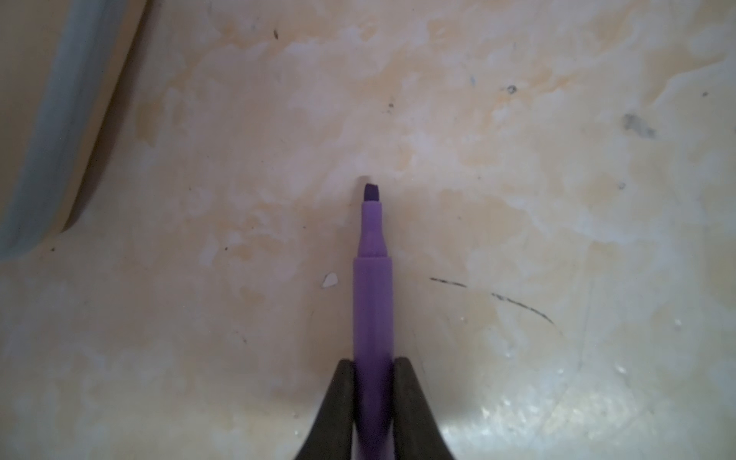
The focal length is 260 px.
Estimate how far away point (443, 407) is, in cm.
10.0
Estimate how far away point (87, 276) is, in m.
0.122
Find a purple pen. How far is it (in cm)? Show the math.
Location: (379, 323)
Opposite edges: (353, 321), (393, 321)
Size in the image = 393 - 353 = 40 px
True size ~ 1.3 cm
Distance = focal length * true size / size in the image = 260 * 1.3 / 40 = 8.4 cm
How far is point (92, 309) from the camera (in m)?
0.122
